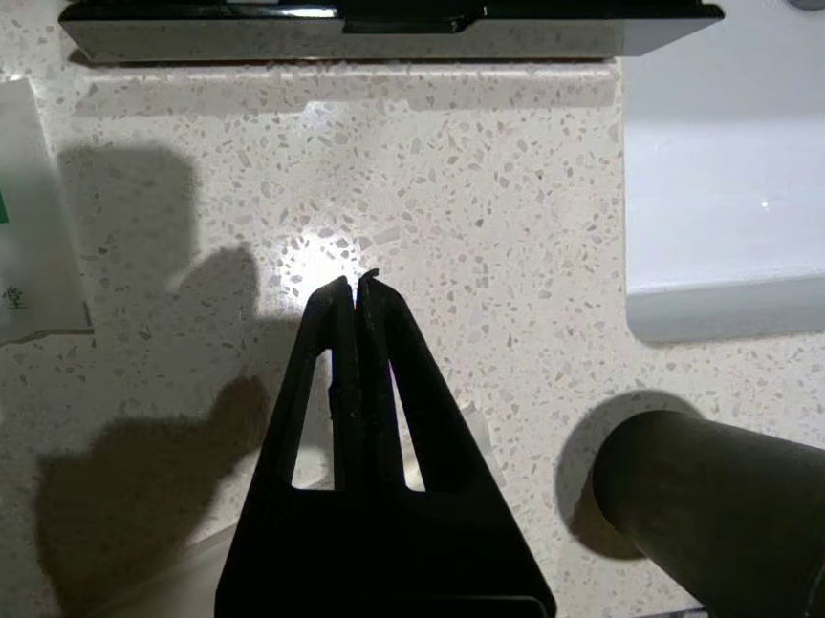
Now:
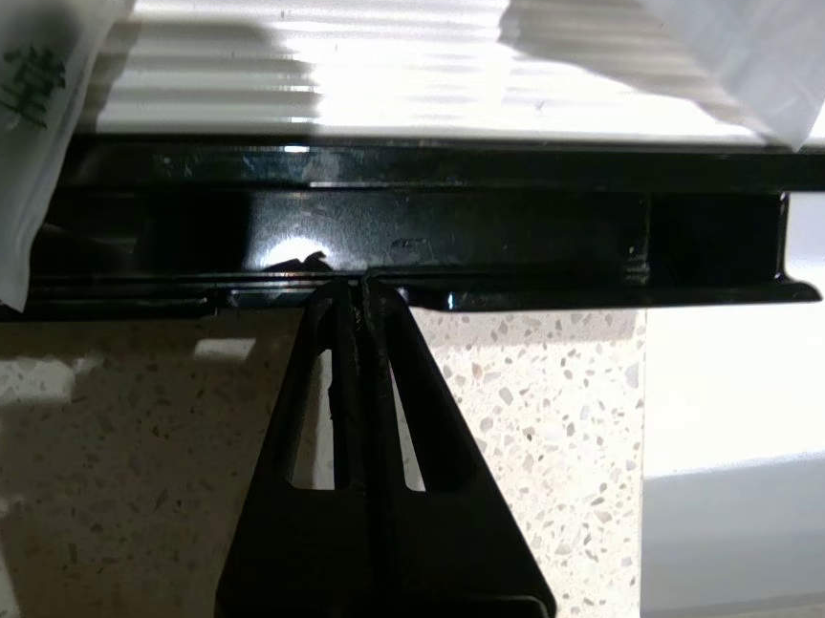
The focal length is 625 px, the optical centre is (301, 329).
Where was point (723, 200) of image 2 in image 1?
out of view
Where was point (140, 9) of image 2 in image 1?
out of view
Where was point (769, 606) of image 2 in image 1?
[727, 328]
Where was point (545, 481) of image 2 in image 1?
[552, 211]
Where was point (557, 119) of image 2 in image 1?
out of view
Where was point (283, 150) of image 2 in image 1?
out of view
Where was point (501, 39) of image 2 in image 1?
out of view
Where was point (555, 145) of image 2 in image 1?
out of view
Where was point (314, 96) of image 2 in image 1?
out of view
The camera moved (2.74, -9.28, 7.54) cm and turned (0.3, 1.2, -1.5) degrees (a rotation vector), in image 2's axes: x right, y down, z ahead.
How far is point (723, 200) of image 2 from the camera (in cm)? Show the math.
In image 1: out of view, so can't triangulate
Depth by eye: about 14.2 cm
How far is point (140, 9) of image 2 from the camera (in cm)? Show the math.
In image 1: out of view, so can't triangulate
Depth by eye: about 9.7 cm
